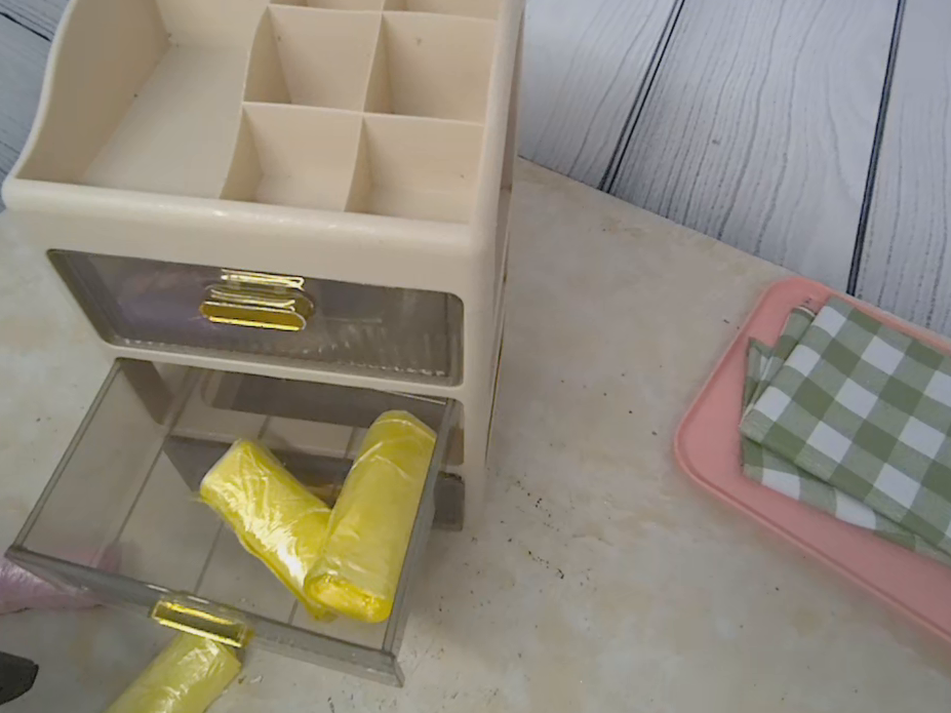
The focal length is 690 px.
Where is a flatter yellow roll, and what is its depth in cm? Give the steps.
Pixel: (352, 582)
Opposite edges: (338, 499), (410, 526)
Size in pixels = √((410 − 338)² + (526 − 499)²) = 77 px
Physical size ≈ 3.7 cm
Distance from the camera = focal length × physical size / size in pixels = 690 × 3.7 / 77 = 33.2 cm
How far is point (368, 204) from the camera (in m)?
0.31
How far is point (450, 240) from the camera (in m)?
0.27
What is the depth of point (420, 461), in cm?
35.2
